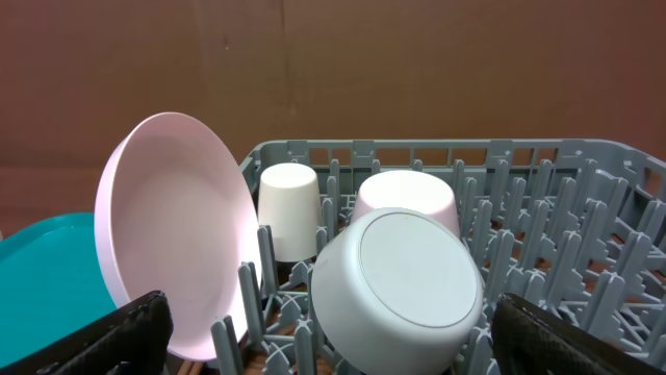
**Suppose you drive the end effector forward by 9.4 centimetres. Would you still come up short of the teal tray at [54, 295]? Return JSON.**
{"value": true}

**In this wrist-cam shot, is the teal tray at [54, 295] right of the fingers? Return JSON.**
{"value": false}

